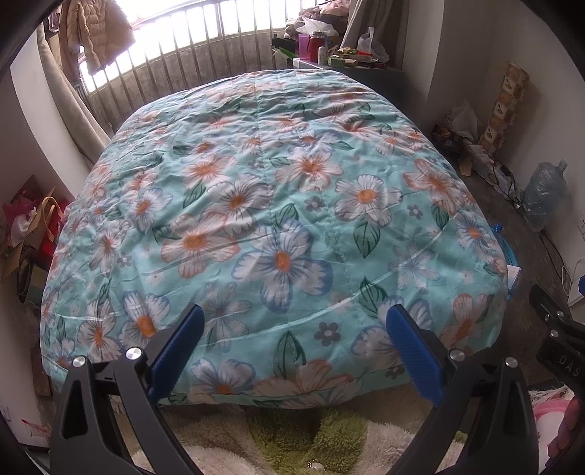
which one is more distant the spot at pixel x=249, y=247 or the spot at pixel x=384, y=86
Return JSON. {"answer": "spot at pixel x=384, y=86"}
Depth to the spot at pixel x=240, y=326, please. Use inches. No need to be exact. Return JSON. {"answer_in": 6}
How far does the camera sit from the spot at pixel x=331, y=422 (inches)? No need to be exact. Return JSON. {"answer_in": 6}
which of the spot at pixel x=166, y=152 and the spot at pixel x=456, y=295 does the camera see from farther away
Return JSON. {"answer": "spot at pixel x=166, y=152"}
